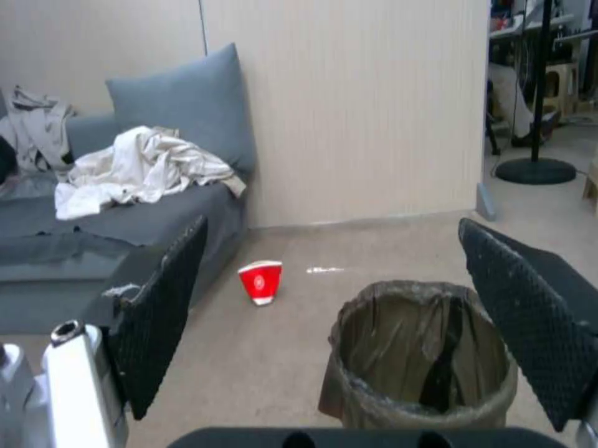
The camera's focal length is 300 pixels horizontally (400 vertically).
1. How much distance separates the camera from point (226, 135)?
About 138.8 cm from the camera.
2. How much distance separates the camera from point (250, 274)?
About 103.9 cm from the camera.
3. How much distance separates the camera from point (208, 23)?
About 141.2 cm from the camera.
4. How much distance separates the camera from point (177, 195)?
About 115.4 cm from the camera.
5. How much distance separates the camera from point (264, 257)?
About 133.8 cm from the camera.
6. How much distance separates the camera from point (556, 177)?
About 168.8 cm from the camera.
